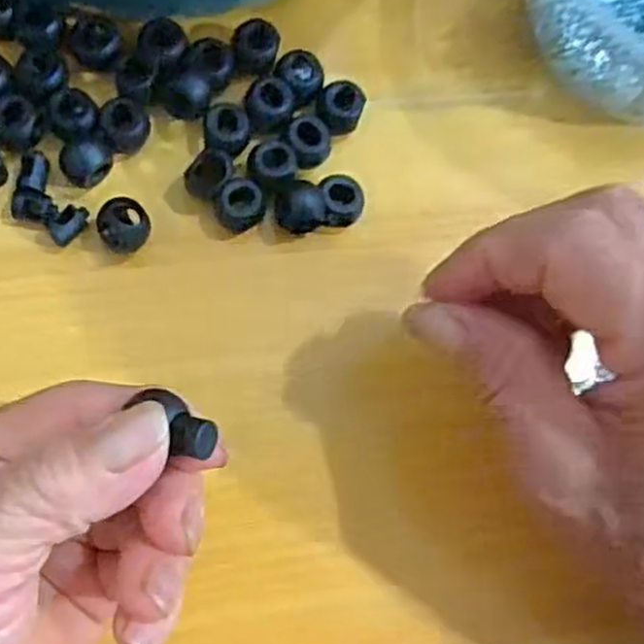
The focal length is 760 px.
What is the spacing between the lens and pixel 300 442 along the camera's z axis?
0.848 feet

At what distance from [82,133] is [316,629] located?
0.184m

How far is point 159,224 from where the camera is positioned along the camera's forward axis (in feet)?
0.896

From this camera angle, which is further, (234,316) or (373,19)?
(373,19)

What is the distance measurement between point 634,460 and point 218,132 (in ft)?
0.560

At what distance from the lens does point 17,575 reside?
0.163 metres

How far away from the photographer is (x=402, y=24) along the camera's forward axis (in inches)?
12.19

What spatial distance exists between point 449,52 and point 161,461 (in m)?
0.210

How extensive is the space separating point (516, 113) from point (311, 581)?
0.619 feet

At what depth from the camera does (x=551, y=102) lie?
30.9 centimetres

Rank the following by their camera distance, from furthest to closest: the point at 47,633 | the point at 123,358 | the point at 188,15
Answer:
the point at 188,15 > the point at 123,358 > the point at 47,633

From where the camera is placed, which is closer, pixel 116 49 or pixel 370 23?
pixel 116 49

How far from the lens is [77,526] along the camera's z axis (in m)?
0.166

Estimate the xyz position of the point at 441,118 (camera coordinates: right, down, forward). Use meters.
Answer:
(0.043, -0.074, 0.301)

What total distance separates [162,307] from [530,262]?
5.05 inches

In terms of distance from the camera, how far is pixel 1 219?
263 millimetres

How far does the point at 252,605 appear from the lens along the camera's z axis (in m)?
0.238

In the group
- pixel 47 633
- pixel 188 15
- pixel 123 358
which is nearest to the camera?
pixel 47 633

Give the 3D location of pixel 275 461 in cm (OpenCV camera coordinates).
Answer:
(-1.6, 4.8, 25.5)

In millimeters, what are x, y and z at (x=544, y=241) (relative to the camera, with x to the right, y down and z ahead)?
(54, -19, 196)

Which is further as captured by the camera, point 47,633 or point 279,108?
point 279,108

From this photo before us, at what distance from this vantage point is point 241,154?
273mm

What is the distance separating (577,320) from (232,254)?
5.03 inches
